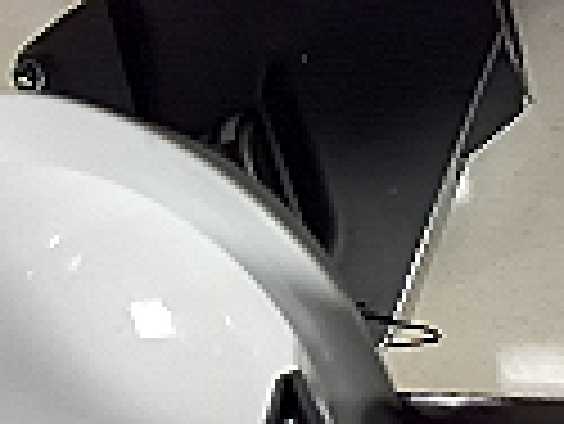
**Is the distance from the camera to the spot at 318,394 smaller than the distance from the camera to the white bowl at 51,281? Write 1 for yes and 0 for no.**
1

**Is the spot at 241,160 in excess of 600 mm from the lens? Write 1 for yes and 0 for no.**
0

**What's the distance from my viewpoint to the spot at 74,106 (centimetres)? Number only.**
11

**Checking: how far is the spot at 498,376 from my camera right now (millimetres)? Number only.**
735

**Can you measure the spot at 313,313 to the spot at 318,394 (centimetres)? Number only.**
2

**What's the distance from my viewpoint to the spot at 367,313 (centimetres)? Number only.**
42

